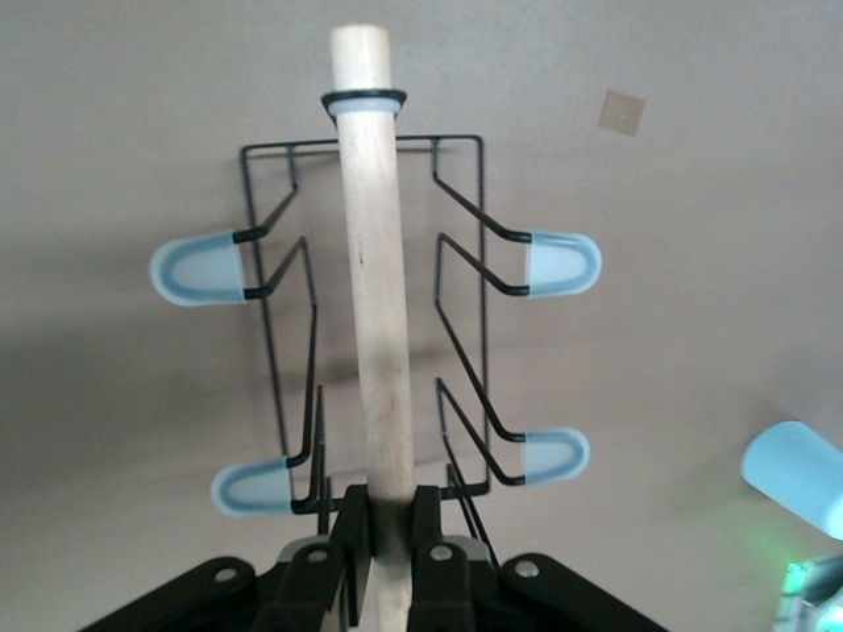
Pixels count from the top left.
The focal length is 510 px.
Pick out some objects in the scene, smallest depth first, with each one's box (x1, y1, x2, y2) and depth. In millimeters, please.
- black wire rack: [234, 134, 532, 564], 217 mm
- beige square sticker: [598, 91, 645, 136], 340 mm
- light blue cup: [742, 420, 843, 540], 454 mm

